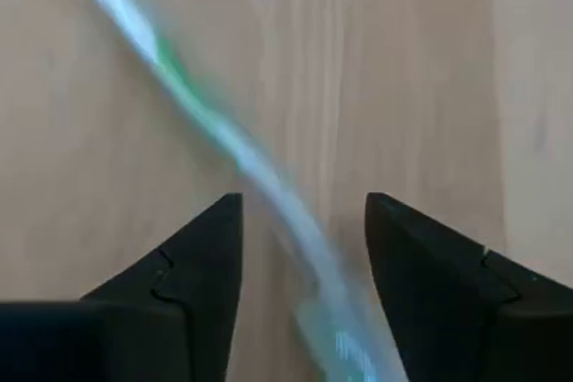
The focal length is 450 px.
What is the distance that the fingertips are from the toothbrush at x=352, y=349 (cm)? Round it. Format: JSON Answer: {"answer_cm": 4}
